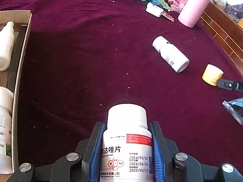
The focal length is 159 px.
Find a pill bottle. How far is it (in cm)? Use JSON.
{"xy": [126, 145], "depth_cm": 8.5}
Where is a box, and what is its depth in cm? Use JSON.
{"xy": [21, 56], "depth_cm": 14.4}
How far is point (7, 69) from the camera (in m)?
0.157
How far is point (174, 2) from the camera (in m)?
0.572
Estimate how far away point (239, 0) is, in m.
0.899
